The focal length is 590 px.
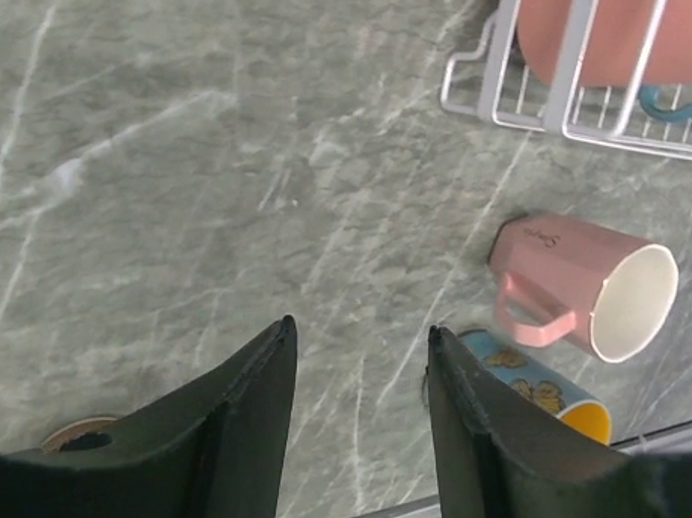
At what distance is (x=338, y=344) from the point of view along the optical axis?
1.326ft

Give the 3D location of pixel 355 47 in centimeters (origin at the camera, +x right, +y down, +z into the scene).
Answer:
(0.5, -12.1, 33.9)

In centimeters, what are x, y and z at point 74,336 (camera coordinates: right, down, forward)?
(-14.3, 4.1, 31.9)

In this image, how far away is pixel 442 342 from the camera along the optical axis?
12.8 centimetres

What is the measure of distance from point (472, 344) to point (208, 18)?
28.6 centimetres

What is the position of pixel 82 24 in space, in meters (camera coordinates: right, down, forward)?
(-0.119, -0.106, 0.274)

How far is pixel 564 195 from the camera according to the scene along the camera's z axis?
463 mm

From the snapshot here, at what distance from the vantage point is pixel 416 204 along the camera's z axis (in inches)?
15.58

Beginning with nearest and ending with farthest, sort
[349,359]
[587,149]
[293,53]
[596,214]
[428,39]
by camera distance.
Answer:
[293,53] → [428,39] → [349,359] → [587,149] → [596,214]

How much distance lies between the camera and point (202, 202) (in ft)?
1.074

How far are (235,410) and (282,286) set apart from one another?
0.909ft

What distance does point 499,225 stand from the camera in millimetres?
440

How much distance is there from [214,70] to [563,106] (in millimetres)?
177

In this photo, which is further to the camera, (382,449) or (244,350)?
(382,449)

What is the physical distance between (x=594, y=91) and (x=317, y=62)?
0.235 metres

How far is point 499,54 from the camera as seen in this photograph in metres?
0.322

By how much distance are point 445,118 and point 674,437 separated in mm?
566

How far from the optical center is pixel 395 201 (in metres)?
0.387

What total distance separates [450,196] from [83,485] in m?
0.376

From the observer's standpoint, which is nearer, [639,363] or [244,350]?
[244,350]

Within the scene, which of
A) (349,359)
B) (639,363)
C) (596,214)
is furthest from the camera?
(639,363)

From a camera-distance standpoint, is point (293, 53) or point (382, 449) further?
point (382, 449)

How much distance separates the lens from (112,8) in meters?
0.277
